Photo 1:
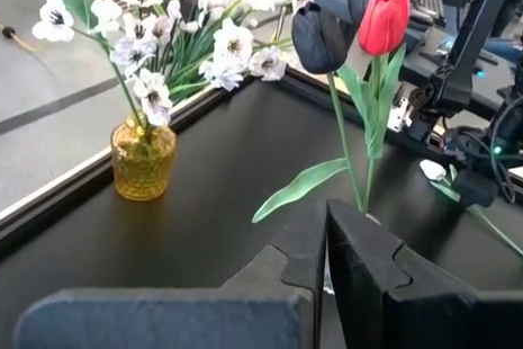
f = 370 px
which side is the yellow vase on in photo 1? Left
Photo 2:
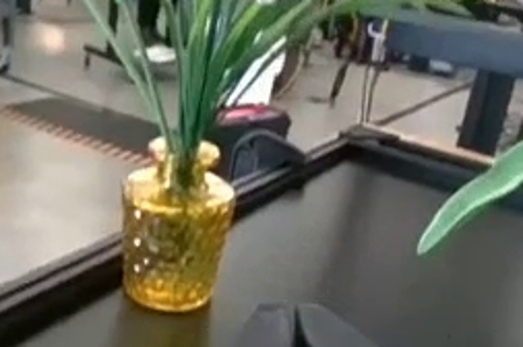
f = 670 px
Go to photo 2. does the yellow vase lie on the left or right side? Left
